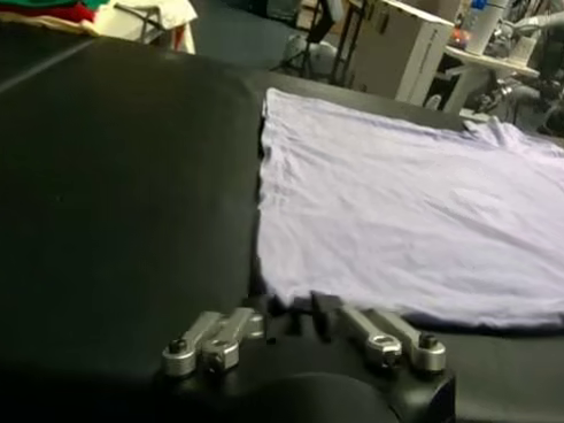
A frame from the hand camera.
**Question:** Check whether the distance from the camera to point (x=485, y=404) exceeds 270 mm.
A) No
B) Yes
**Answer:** A

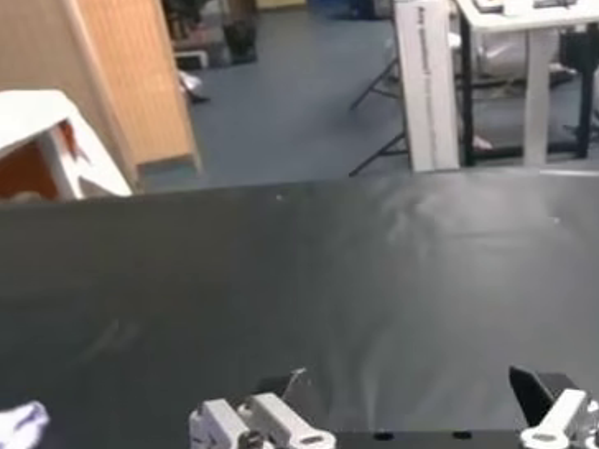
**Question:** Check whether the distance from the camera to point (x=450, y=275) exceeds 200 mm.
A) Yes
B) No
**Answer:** A

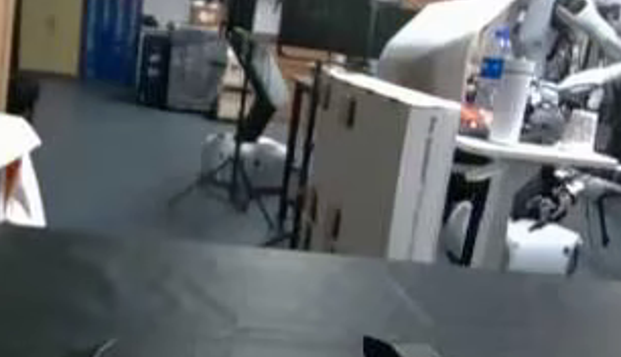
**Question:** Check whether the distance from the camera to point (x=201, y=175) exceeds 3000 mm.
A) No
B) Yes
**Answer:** B

